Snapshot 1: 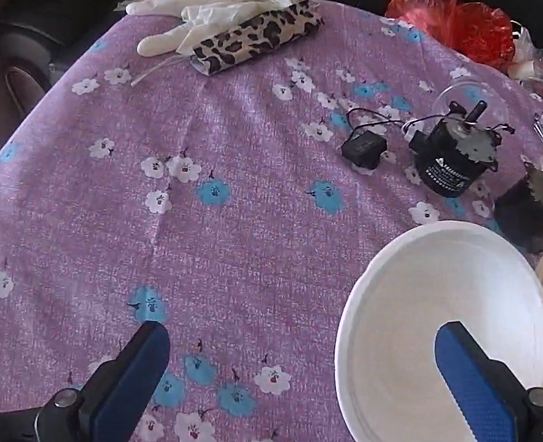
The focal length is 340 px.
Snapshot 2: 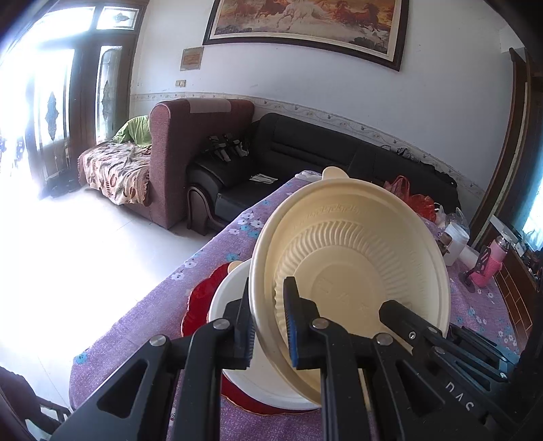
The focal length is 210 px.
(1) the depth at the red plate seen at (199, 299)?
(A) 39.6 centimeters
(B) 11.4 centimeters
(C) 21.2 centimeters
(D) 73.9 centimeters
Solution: C
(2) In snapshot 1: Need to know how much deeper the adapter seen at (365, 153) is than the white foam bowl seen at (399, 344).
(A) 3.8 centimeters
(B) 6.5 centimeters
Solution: B
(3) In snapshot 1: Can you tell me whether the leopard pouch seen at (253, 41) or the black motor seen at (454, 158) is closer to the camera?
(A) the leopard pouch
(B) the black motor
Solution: B
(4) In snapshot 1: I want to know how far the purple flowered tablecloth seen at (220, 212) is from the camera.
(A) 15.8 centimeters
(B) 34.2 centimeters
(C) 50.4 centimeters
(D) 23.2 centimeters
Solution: D
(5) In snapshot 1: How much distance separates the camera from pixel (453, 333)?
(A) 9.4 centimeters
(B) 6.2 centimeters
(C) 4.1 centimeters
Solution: A
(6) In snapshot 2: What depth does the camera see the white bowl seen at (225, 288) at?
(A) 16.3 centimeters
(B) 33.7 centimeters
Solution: A
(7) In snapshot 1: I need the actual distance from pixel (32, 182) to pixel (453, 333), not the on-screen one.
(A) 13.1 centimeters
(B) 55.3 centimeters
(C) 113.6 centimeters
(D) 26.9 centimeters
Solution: D
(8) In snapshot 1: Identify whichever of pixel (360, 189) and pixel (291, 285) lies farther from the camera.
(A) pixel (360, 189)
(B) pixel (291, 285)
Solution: A
